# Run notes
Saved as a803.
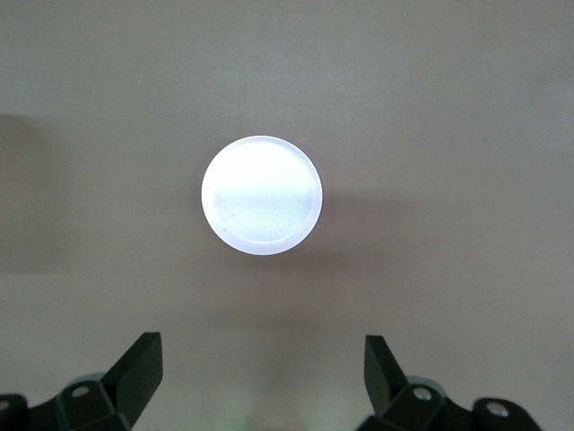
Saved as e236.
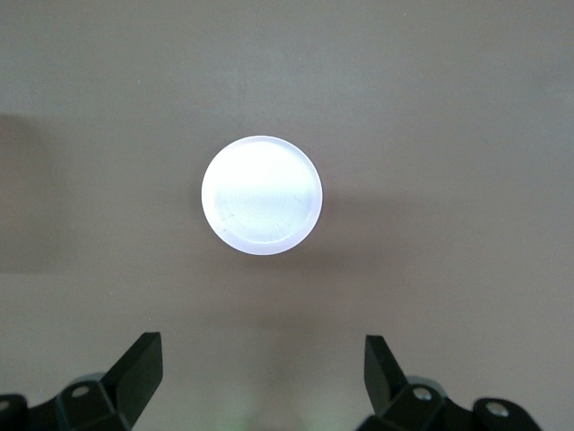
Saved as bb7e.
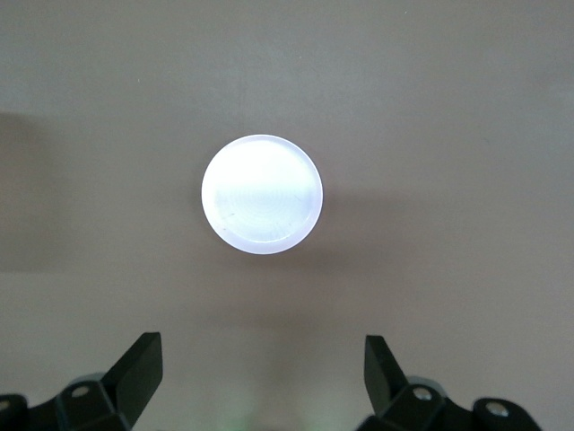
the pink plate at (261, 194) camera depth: 54.5 cm
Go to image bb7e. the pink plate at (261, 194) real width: 18.7 cm
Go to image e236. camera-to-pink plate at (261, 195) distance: 54.7 cm
